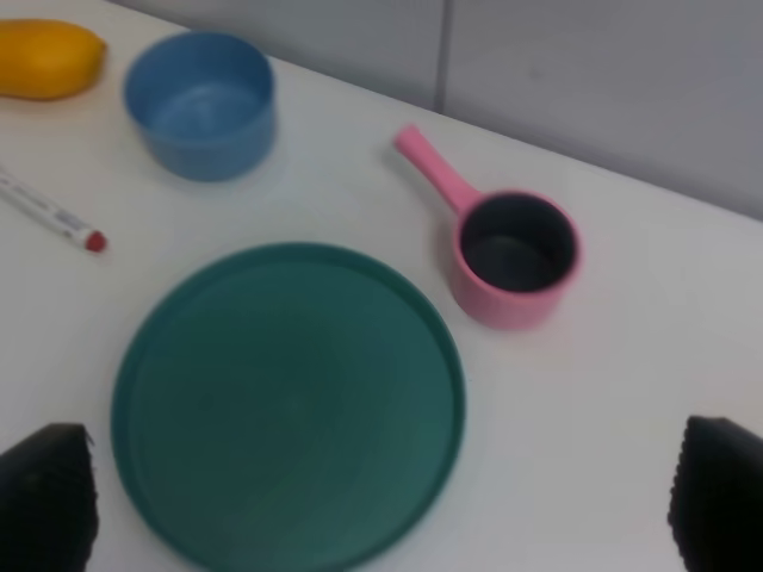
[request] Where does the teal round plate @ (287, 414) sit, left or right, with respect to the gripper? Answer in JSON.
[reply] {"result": "left"}
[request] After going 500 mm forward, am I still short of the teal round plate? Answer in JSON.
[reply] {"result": false}
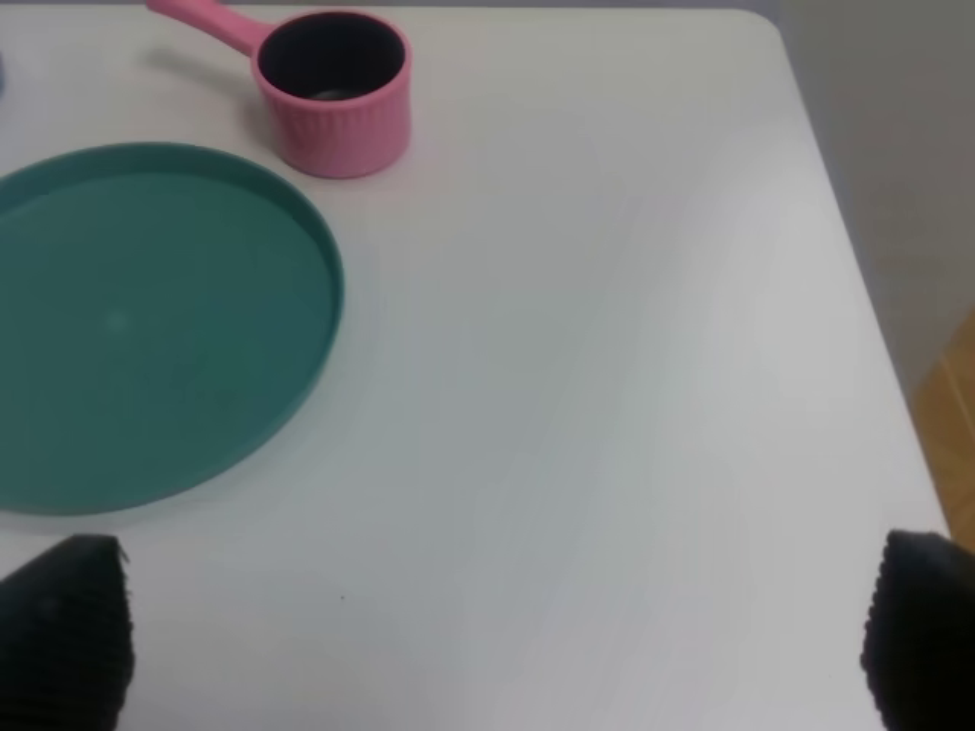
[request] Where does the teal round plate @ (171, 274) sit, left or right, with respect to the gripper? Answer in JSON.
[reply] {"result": "left"}
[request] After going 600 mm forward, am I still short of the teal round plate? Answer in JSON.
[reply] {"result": false}
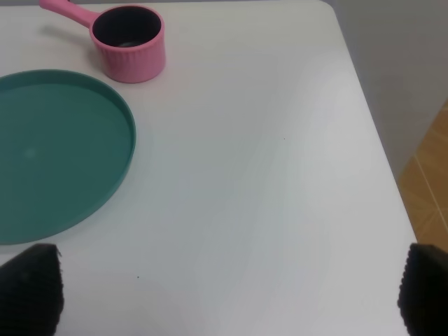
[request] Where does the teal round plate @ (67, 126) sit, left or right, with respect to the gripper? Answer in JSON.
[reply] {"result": "left"}
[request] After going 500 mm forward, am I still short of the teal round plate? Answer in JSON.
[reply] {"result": false}
